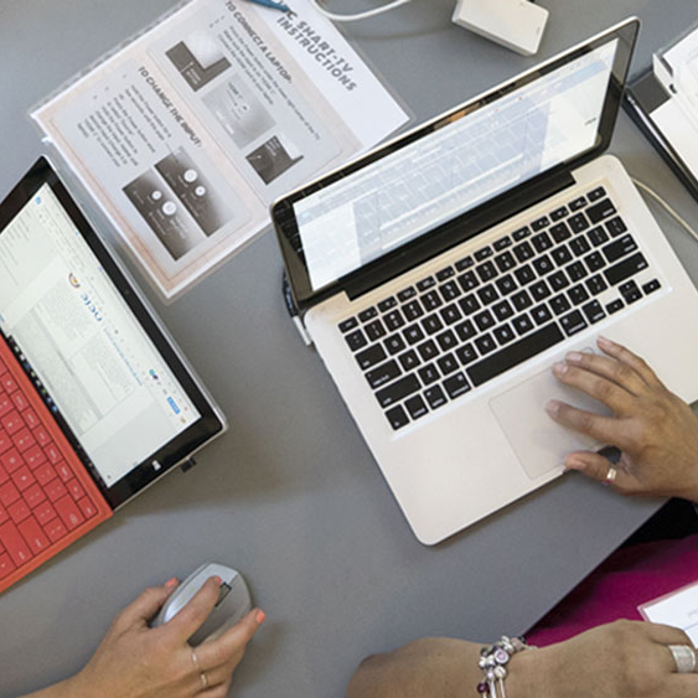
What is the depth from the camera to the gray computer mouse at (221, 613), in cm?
82.7
